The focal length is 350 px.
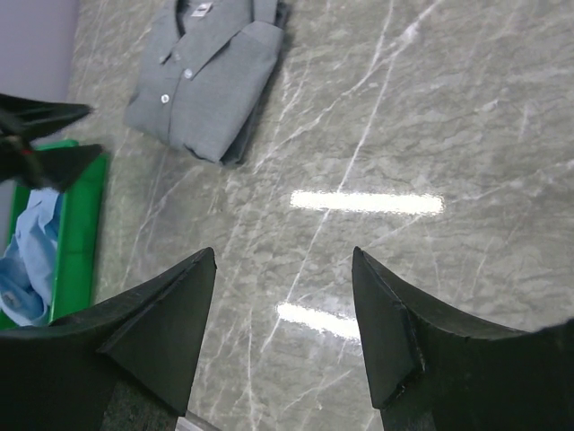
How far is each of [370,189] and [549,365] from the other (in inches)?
11.73

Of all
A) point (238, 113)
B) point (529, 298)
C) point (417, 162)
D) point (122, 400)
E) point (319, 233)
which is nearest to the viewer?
point (122, 400)

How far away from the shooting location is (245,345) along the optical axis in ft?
1.31

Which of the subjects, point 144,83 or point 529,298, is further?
point 144,83

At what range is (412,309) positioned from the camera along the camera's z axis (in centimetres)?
8.3

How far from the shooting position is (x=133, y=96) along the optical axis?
1.860 feet

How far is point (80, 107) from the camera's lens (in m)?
0.41

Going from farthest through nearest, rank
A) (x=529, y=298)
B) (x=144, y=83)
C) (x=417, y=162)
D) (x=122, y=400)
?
(x=144, y=83)
(x=417, y=162)
(x=529, y=298)
(x=122, y=400)

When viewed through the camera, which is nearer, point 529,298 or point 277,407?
point 529,298

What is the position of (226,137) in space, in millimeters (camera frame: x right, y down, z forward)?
(-77, -87, 403)

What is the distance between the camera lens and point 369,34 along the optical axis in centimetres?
34.6

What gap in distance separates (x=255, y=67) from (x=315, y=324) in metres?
0.29

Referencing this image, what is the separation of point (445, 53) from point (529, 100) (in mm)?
81

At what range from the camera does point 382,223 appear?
320mm

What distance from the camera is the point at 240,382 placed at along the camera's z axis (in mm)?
396

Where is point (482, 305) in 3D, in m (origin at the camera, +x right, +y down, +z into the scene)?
(0.145, 0.070, 0.268)

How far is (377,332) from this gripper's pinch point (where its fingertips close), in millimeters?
59

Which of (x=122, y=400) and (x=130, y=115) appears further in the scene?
(x=130, y=115)

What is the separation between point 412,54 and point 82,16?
2.455 ft

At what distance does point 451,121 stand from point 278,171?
0.18 m

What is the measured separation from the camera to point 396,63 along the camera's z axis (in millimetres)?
327

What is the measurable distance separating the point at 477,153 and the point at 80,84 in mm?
758

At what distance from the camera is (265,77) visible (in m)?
0.40

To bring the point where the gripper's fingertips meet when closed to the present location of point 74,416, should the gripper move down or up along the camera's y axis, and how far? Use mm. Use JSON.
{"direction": "down", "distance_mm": 17}

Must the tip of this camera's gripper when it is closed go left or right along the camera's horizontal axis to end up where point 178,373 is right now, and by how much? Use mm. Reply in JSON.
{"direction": "left", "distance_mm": 29}

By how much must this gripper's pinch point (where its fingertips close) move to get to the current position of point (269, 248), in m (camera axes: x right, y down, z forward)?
(-0.022, 0.020, 0.242)

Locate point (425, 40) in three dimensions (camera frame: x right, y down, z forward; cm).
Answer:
(11.8, -15.5, 31.4)
